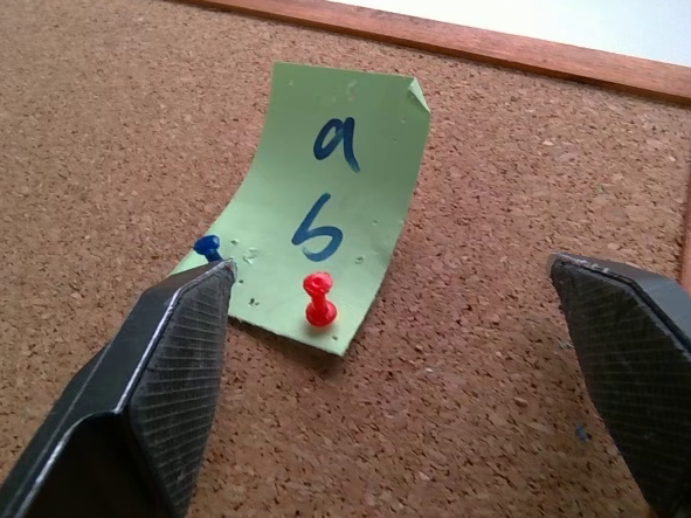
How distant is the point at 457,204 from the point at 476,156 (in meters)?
0.020

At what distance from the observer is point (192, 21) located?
0.195 metres

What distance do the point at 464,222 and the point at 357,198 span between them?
0.029 m

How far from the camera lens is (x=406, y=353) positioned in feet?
0.337

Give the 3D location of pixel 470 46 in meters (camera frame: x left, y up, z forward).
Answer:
(-0.046, 0.078, 0.166)

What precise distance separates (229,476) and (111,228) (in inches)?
3.09

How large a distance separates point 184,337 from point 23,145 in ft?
0.417

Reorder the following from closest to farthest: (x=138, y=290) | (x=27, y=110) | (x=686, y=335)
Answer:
(x=686, y=335), (x=138, y=290), (x=27, y=110)

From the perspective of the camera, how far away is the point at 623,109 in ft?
0.474

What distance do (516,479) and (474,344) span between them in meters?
0.028

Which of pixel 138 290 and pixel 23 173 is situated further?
pixel 23 173

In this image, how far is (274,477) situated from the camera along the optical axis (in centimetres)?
8.9

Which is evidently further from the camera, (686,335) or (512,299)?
(512,299)

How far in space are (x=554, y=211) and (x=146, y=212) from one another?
0.114m

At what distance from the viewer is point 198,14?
0.650 feet

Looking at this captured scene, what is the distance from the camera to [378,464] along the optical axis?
9.0cm

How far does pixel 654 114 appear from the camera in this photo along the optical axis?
0.142 m

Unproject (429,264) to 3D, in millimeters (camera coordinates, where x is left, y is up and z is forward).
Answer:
(-21, -1, 116)

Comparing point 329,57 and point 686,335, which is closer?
point 686,335

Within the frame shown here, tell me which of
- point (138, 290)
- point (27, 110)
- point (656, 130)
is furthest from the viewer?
point (27, 110)

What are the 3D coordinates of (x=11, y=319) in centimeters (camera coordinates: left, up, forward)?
(8.4, -1.5, 11.5)

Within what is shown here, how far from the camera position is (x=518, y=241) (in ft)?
0.386

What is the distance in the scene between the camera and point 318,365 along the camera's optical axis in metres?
0.103
